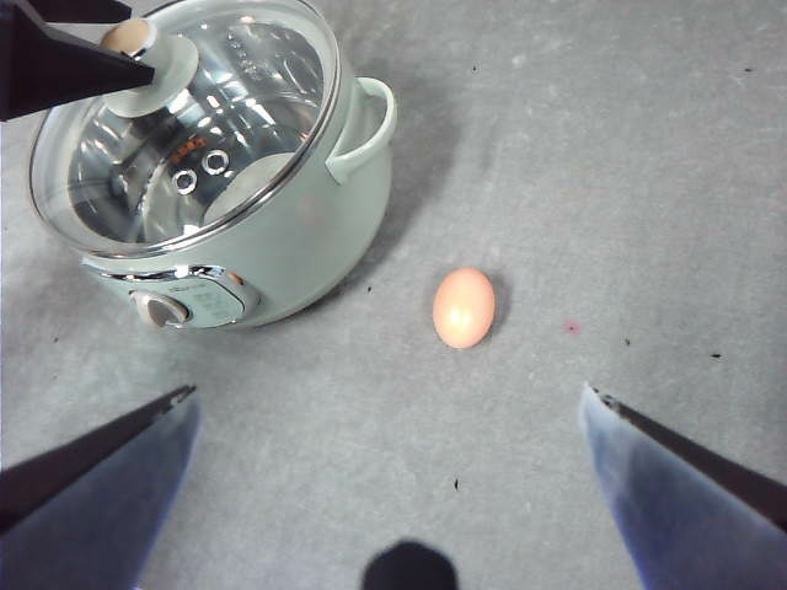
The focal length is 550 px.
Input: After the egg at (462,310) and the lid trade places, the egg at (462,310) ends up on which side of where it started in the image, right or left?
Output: left
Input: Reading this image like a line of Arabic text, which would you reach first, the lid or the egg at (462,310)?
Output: the egg
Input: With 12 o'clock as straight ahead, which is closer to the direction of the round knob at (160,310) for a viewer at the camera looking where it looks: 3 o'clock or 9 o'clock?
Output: 9 o'clock
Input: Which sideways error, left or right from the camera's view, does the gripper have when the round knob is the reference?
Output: right
